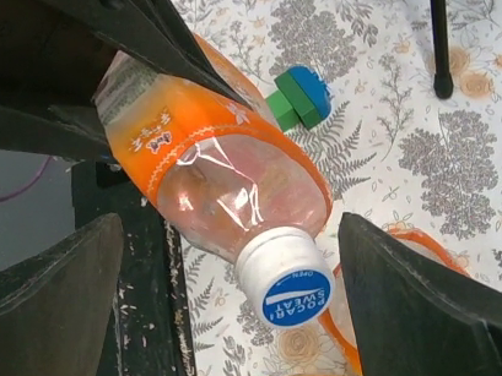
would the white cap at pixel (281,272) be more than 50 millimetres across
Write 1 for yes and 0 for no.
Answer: 0
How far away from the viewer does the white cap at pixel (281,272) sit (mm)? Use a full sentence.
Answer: The white cap at pixel (281,272) has a depth from the camera of 153 millimetres.
